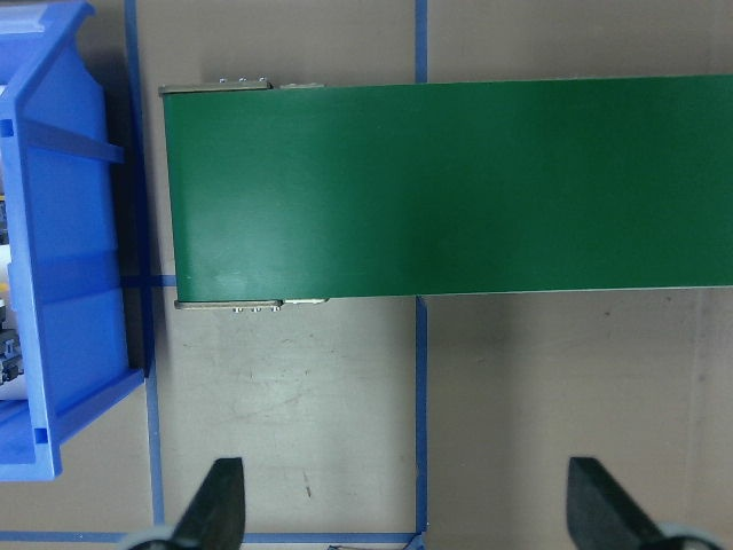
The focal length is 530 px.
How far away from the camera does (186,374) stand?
0.471 m

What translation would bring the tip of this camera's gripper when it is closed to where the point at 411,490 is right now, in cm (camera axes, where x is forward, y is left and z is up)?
(31.9, -2.6, -13.5)

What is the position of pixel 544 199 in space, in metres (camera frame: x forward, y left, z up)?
(0.382, -0.126, 0.056)

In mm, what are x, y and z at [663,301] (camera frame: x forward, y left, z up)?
(457, -254, -21)

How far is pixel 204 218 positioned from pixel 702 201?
36.0 cm

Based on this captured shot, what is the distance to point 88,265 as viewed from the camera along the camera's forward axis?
40.8 cm

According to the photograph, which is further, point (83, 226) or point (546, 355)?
point (546, 355)

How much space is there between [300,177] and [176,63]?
164 millimetres

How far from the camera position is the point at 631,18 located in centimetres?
43.3

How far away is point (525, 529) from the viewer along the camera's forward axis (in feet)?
1.581

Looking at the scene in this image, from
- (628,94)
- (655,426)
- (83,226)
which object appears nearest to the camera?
(628,94)

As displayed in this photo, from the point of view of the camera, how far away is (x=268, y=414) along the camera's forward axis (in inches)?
18.65

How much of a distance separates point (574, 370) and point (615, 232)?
14.1cm

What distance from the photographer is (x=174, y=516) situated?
486 mm

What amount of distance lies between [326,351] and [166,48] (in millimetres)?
288

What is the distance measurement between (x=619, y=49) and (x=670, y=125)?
0.328 ft

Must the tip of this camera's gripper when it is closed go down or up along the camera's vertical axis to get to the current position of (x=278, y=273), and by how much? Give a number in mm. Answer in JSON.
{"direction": "up", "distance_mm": 60}

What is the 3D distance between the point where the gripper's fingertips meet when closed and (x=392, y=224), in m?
0.245

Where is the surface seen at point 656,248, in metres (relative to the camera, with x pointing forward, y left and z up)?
(0.383, -0.208, 0.021)

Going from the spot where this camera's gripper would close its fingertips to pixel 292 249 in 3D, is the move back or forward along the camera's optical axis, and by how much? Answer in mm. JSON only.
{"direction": "forward", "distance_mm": 229}

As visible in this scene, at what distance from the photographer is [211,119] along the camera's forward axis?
0.379 metres

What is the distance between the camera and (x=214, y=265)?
0.391 m

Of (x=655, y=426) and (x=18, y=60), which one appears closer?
(x=18, y=60)

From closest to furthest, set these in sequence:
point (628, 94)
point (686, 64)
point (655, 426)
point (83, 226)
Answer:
point (628, 94), point (83, 226), point (686, 64), point (655, 426)

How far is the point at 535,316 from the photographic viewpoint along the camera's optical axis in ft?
1.510

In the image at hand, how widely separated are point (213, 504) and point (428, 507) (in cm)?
40.4

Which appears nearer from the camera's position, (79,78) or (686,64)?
(79,78)
